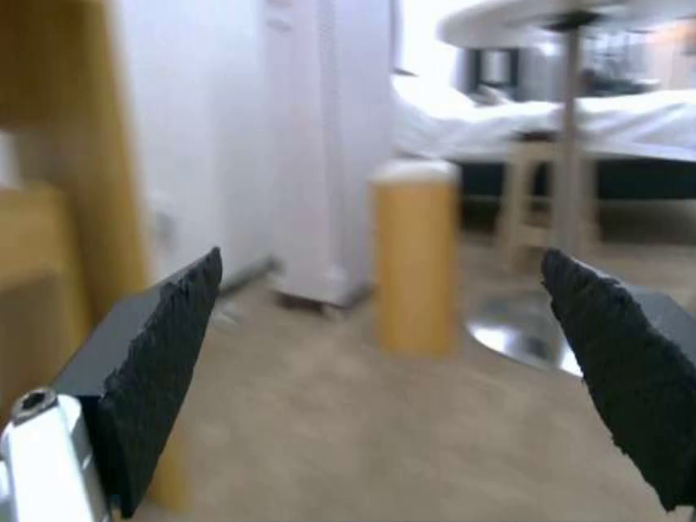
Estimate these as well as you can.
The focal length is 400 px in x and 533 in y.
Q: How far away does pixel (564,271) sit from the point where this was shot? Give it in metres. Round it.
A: 0.11 metres
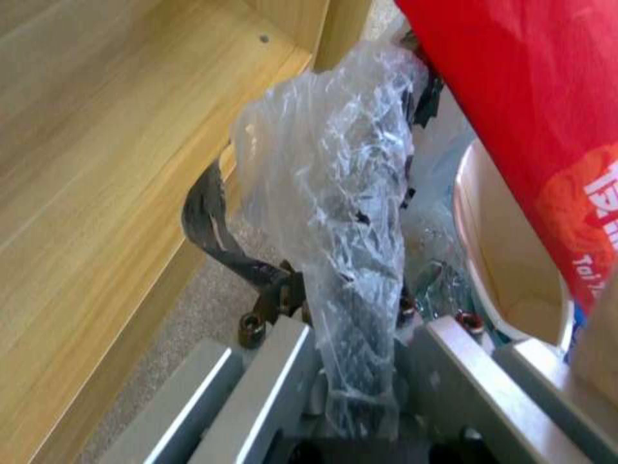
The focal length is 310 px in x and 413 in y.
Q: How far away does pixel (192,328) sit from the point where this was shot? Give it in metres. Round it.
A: 0.38 metres
